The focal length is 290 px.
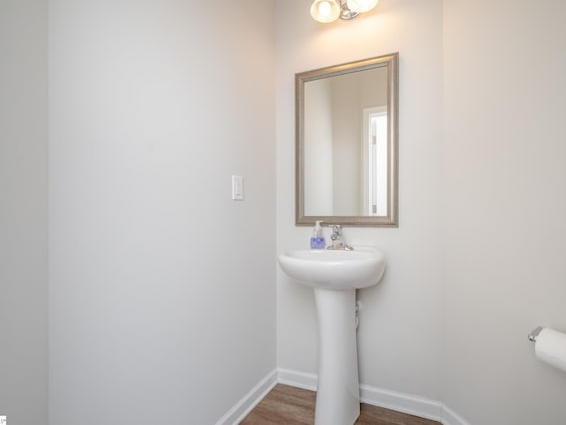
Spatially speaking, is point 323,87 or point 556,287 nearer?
point 556,287

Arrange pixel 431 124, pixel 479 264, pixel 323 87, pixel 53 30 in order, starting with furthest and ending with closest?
pixel 323 87 > pixel 431 124 > pixel 479 264 > pixel 53 30

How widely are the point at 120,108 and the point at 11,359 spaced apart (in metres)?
0.68

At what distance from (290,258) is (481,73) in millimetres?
1048

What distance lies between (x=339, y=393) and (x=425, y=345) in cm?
48

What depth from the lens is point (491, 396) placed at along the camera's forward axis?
1039mm

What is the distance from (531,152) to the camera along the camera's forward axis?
89cm

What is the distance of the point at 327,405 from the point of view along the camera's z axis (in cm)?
125

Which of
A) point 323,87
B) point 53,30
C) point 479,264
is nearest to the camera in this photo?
point 53,30

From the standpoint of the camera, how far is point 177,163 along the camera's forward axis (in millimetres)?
1065

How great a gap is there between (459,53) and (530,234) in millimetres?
808

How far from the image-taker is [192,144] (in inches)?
44.6

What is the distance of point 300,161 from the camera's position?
1.65 meters

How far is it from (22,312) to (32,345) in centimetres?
9

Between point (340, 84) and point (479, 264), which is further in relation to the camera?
point (340, 84)

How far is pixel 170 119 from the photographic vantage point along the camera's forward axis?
3.40 ft

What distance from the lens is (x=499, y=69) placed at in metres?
0.99

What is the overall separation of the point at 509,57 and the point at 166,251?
1.38 m

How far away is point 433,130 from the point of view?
1342mm

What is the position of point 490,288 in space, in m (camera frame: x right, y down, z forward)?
(0.78, 0.28, 1.04)

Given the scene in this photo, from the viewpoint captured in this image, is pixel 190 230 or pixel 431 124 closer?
pixel 190 230

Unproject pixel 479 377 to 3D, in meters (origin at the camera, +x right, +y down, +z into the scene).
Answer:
(0.78, 0.65, 1.09)

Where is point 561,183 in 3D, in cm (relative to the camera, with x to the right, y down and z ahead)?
(83, -9, 82)
